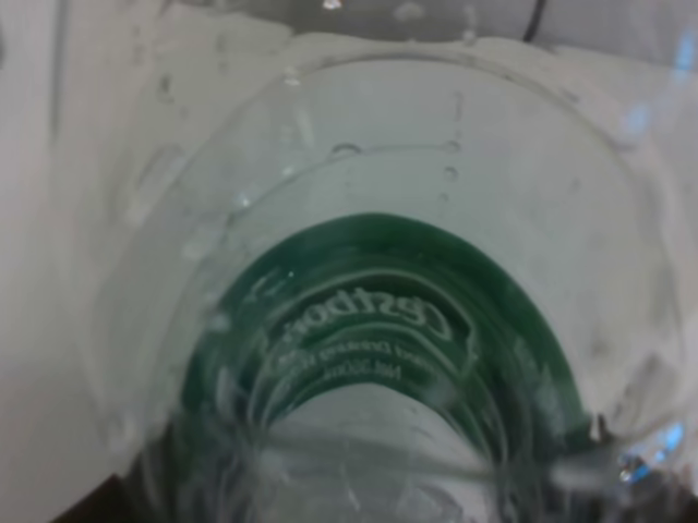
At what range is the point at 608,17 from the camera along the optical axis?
0.913 ft

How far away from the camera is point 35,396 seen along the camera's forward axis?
0.162 meters

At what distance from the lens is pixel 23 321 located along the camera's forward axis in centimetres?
17.3

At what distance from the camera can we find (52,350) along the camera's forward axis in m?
0.172

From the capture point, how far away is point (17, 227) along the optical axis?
19.2cm

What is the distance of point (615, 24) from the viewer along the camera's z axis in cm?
27.7

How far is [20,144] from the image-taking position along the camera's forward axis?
21.0 cm

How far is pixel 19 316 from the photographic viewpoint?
17.3 cm
